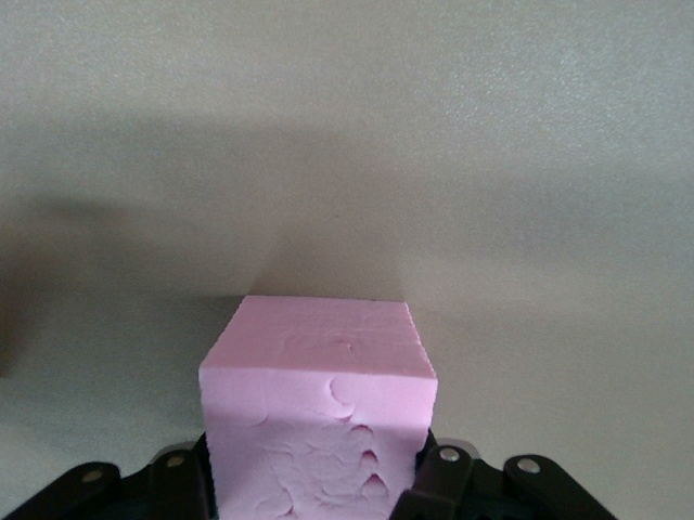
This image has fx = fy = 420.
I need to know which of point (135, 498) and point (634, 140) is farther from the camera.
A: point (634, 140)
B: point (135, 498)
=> A
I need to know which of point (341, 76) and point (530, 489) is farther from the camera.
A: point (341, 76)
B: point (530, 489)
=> A
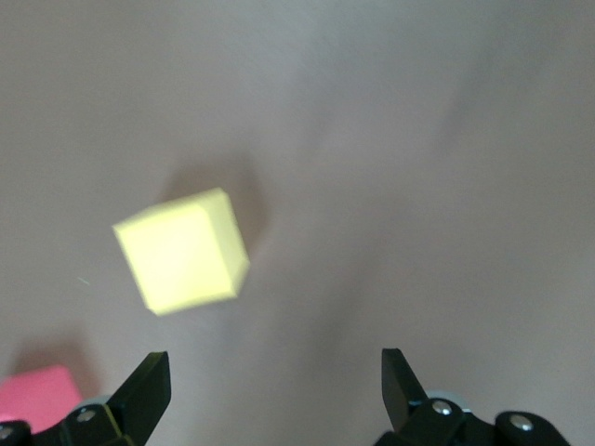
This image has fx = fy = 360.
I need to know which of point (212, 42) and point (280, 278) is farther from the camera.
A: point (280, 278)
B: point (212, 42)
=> A
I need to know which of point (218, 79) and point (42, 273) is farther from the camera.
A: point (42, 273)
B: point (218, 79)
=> A
